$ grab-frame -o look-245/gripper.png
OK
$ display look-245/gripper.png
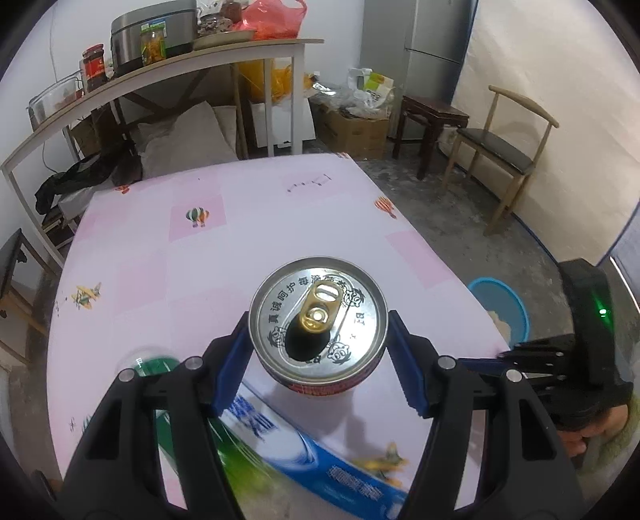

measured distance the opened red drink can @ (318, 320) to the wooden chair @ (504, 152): 123.7 centimeters
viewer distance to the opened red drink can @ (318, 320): 9.8 centimeters
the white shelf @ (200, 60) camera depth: 40.6 centimeters
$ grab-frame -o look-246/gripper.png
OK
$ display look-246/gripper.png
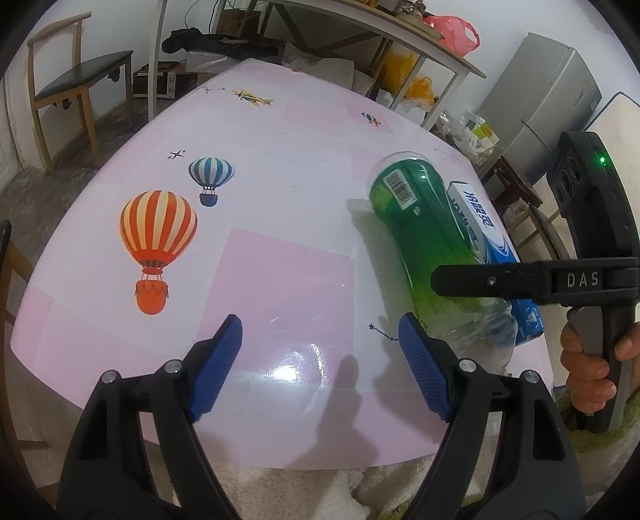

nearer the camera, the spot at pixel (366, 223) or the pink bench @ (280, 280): the pink bench @ (280, 280)
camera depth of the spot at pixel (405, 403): 13.6 centimeters
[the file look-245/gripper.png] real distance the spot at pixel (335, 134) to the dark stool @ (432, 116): 58.9 centimeters
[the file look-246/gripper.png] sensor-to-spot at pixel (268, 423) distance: 10.6 centimeters
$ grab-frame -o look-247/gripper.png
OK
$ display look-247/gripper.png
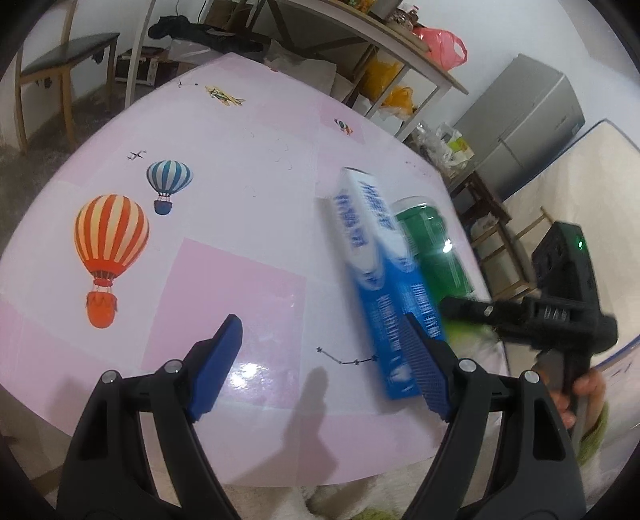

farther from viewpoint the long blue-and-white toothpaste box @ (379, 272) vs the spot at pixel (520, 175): the spot at pixel (520, 175)
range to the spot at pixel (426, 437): 15.4 centimeters
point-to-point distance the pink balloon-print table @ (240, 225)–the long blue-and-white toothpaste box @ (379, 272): 11.1 centimeters
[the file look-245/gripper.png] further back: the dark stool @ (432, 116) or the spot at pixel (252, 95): the spot at pixel (252, 95)
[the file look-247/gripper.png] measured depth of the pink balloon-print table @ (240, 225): 18.2 centimeters
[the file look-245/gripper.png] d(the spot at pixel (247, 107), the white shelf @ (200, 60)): 91.4 centimeters
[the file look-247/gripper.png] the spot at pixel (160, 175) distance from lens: 16.4 centimeters
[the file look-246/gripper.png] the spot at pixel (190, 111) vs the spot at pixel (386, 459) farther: the spot at pixel (190, 111)
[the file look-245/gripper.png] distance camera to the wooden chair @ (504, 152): 83.6 centimeters
